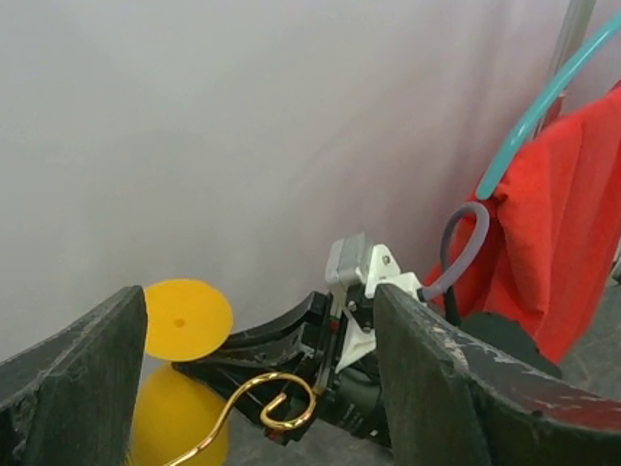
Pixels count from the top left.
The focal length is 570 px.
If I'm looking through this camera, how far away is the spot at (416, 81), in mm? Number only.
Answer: 579
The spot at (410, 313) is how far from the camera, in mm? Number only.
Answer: 120
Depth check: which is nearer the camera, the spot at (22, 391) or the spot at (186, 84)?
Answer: spot at (22, 391)
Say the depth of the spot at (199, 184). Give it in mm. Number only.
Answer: 550
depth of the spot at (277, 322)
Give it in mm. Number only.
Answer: 398
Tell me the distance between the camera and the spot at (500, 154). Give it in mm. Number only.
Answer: 430
